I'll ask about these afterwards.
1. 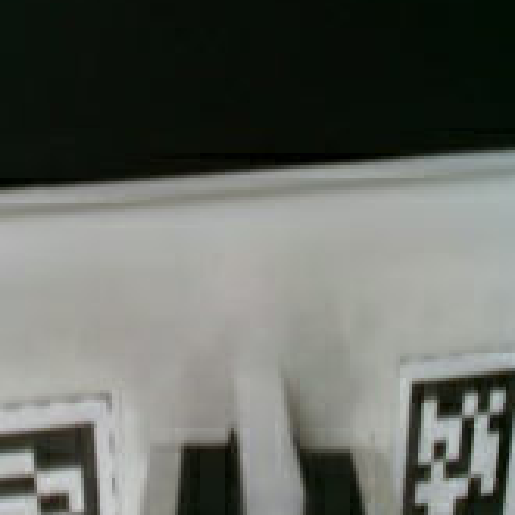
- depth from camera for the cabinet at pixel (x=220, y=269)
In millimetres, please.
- Approx. 103 millimetres.
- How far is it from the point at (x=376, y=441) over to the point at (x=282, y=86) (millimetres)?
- Approx. 56 millimetres.
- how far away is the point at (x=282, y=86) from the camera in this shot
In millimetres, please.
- Approx. 87 millimetres.
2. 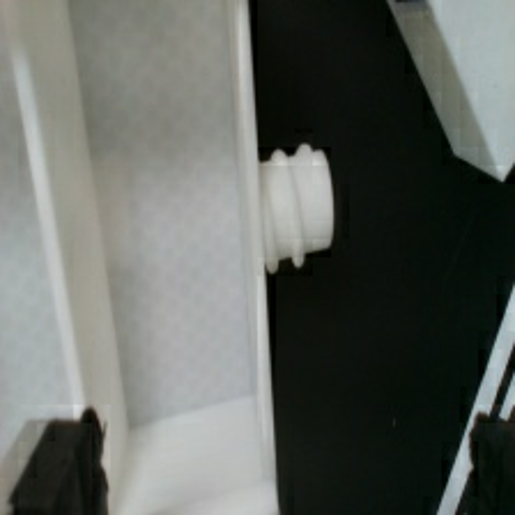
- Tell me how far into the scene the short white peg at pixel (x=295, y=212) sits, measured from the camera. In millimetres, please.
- Approx. 123 millimetres.
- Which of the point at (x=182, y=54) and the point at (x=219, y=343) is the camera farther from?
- The point at (x=219, y=343).
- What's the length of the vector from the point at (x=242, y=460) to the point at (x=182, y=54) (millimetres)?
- Approx. 95 millimetres.
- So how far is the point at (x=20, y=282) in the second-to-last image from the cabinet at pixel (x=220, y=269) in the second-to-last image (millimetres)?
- Approx. 40 millimetres.
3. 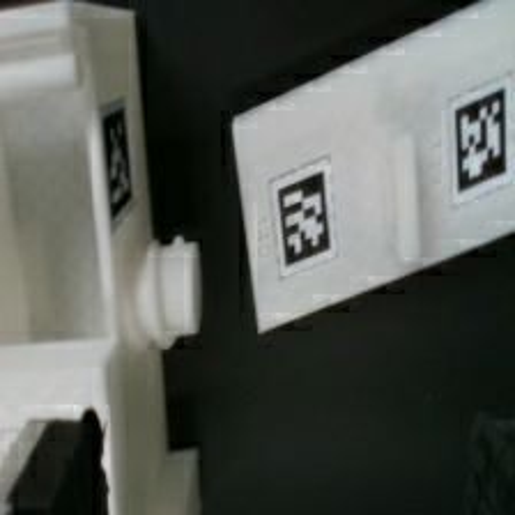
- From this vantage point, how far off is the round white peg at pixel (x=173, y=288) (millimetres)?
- Approx. 134 millimetres.
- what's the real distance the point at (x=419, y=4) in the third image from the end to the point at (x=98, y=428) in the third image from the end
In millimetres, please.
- Approx. 81 millimetres.
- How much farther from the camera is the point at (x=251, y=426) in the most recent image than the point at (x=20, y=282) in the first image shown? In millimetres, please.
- 91 millimetres.
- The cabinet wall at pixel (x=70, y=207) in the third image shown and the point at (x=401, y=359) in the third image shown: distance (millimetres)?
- Approx. 163 millimetres.
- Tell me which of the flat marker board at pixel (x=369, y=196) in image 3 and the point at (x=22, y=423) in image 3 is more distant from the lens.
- The flat marker board at pixel (x=369, y=196) in image 3.
